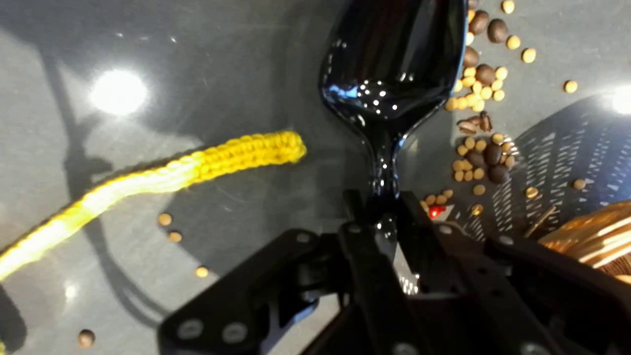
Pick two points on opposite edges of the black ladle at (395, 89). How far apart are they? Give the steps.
Real span ≈ 5.2 cm
Edge pixels: (321, 66), (443, 105)
Span in the image = √((443 - 321)² + (105 - 66)²) = 128 px
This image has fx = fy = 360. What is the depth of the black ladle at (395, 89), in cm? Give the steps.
Distance = focal length · real span / span in the image = 360 · 5.2 / 128 = 14.6 cm
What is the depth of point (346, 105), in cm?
14.9
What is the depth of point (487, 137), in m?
0.178
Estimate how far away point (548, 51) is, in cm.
16.7
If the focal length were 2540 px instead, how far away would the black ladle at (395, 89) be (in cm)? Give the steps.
Distance = focal length · real span / span in the image = 2540 · 5.2 / 128 = 103.2 cm
